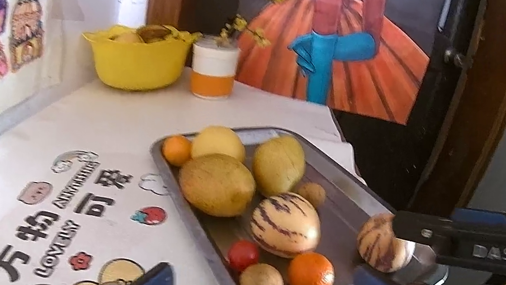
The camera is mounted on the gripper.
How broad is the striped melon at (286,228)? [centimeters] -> 5.3 centimeters
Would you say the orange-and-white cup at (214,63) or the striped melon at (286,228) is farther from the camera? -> the orange-and-white cup
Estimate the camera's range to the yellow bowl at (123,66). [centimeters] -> 46.0 centimeters
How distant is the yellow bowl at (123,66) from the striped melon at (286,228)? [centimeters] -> 40.6 centimeters
